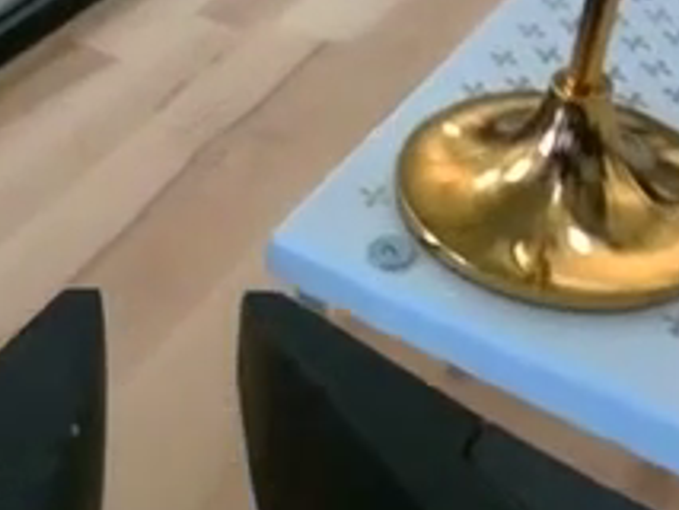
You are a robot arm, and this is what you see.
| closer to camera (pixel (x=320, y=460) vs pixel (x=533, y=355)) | pixel (x=320, y=460) |
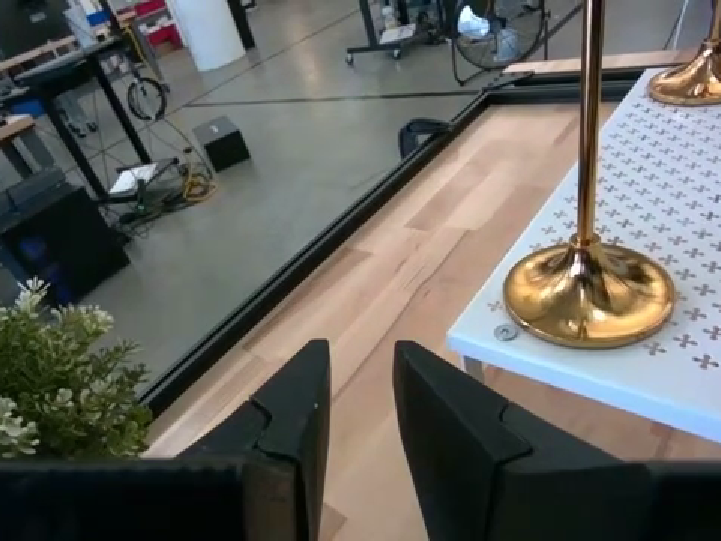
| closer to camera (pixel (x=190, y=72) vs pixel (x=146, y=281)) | pixel (x=146, y=281) |
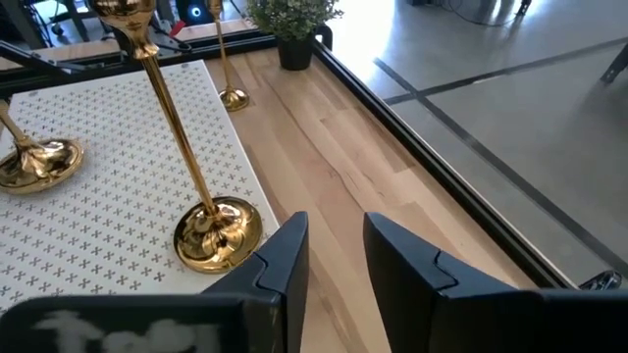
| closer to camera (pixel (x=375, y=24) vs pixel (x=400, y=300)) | pixel (x=400, y=300) |
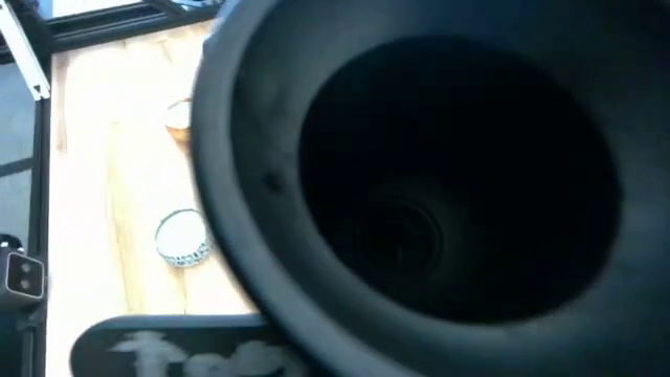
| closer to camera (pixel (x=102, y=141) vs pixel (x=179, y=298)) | pixel (x=179, y=298) |
